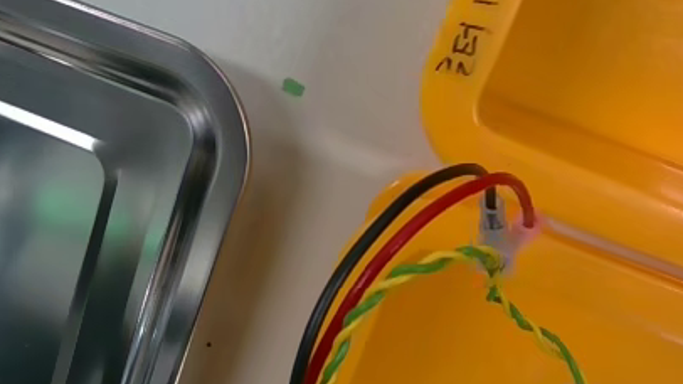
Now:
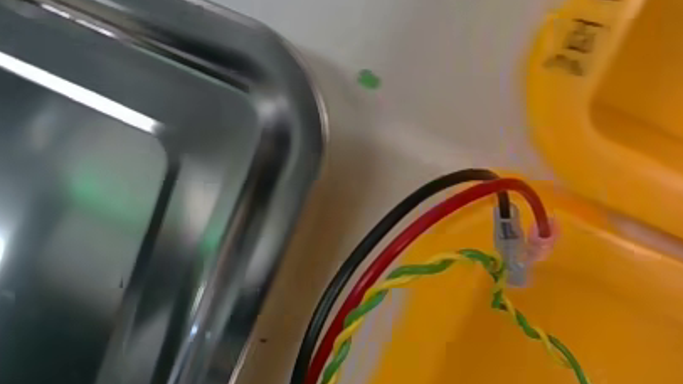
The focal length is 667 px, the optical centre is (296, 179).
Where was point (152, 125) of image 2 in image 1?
[91, 142]
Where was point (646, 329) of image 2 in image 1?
[571, 315]
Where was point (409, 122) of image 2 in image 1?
[334, 126]
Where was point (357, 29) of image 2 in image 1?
[279, 39]
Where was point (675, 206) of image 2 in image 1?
[565, 196]
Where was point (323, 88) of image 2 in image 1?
[250, 97]
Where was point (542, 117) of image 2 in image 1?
[435, 117]
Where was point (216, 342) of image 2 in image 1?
[157, 349]
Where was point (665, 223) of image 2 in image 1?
[557, 212]
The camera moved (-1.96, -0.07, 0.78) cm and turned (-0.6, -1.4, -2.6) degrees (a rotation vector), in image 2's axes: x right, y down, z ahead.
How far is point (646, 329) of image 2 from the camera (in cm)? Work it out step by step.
Same point in image 1: (571, 315)
Lens distortion: small
Without the rotation = (571, 315) rotated by (0.6, 1.4, 2.6) degrees = (583, 322)
Disparity in x = 583 - 646 = -63 px
Pixels from centre = 583 - 296 = 287 px
Depth = (focal length · move right - pixels from centre · move ahead) / disparity = (667 · (-1.96) - 287 · 0.78) / (-63) = (-1307.32 - 223.86) / (-63) = -1531.18 / (-63) = 24.3 cm
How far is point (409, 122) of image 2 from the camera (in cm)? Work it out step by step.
Same point in image 1: (334, 126)
Lens distortion: small
Without the rotation = (334, 126) rotated by (0.6, 1.4, 2.6) degrees = (353, 121)
Disparity in x = 353 - 409 = -56 px
Pixels from centre = 353 - 296 = 57 px
Depth = (focal length · move right - pixels from centre · move ahead) / disparity = (667 · (-1.96) - 57 · 0.78) / (-56) = (-1307.32 - 44.46) / (-56) = -1351.78 / (-56) = 24.1 cm
